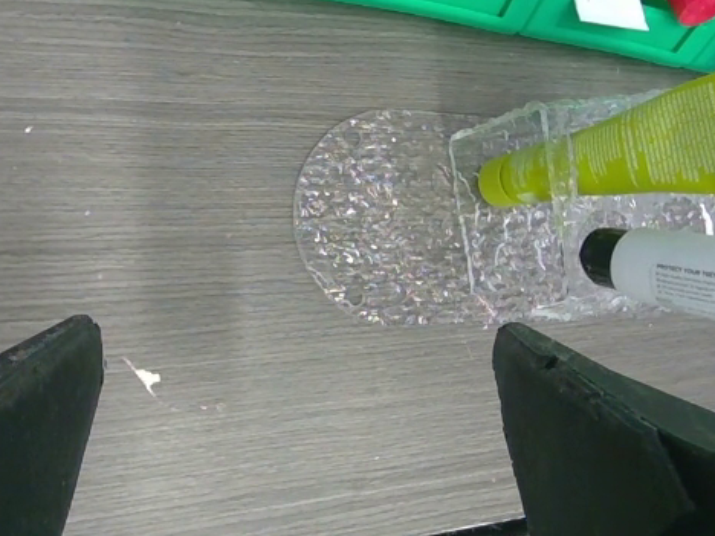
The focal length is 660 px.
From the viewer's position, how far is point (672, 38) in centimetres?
39.1

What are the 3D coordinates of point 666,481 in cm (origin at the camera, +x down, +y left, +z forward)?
(2.6, -3.7, 8.2)

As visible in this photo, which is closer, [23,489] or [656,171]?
[23,489]

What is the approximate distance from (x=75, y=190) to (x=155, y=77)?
2.63 inches

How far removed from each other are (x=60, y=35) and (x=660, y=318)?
1.270 ft

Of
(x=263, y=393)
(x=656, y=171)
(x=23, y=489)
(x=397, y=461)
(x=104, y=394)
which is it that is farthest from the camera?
(x=397, y=461)

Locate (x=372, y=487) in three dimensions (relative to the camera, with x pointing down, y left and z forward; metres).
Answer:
(0.117, -0.007, 0.356)

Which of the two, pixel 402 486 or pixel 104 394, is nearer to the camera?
pixel 104 394

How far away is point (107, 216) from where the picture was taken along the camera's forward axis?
0.990 ft

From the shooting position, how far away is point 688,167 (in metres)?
0.266

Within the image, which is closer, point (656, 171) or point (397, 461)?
point (656, 171)

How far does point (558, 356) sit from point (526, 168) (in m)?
0.229

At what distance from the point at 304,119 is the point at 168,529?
0.704 feet

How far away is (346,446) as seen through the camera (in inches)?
13.78

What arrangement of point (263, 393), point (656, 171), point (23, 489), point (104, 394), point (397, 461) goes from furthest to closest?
point (397, 461) → point (263, 393) → point (104, 394) → point (656, 171) → point (23, 489)

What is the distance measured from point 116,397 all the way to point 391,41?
23.4 cm

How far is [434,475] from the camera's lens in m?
0.371

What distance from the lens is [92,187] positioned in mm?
299

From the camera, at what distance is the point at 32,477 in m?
0.109

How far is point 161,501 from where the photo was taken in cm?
31.2

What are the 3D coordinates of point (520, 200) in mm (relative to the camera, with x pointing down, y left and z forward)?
(-35, -84, 350)

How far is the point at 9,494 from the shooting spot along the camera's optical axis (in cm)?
10.0

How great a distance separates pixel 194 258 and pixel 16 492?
0.222m
